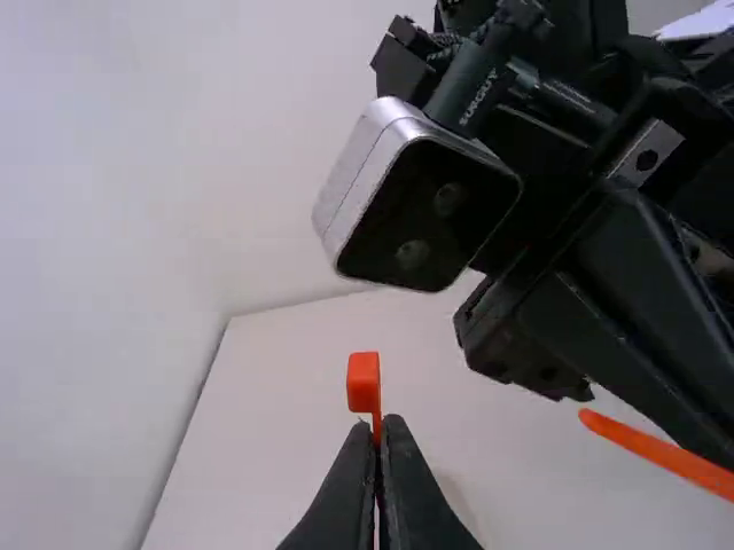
Tell me the distance between the camera and the surface at column 576, row 45. Round it. Answer: about 7 inches
am i right that the surface at column 16, row 372 is further from camera than the surface at column 94, row 460
Return a boolean. Answer: false
Given the surface at column 117, row 107 and the surface at column 16, row 178, return the one closer to the camera. Answer: the surface at column 16, row 178
Would the surface at column 92, row 38 be more than 40 inches from the camera in this shot? Return a boolean. Answer: false
Camera-to-surface at column 31, row 73 range? Round it. Answer: about 22 inches
